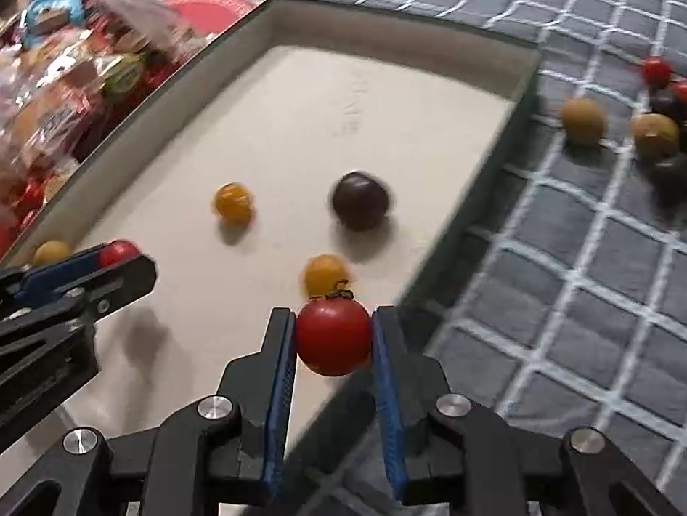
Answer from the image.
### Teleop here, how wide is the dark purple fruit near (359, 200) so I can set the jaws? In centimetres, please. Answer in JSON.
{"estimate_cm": 2.6}

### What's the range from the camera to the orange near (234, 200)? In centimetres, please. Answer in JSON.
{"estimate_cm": 22.3}

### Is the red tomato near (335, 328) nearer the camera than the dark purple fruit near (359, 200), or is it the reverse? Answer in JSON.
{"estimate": "red tomato"}

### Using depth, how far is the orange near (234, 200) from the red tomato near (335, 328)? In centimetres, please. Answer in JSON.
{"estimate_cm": 12.8}

